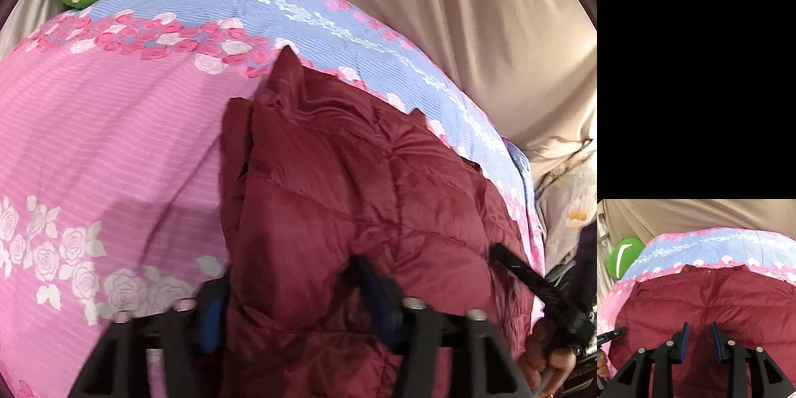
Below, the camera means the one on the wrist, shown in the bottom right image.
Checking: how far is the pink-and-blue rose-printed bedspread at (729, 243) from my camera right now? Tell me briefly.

I'd say 293 mm.

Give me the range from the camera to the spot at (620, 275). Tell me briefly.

About 490 mm.

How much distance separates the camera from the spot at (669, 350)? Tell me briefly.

I'd estimate 68 mm.

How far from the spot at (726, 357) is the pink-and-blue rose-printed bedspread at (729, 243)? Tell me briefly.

Around 357 mm.

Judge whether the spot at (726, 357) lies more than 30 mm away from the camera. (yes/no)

Yes

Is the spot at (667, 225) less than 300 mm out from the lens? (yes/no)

No

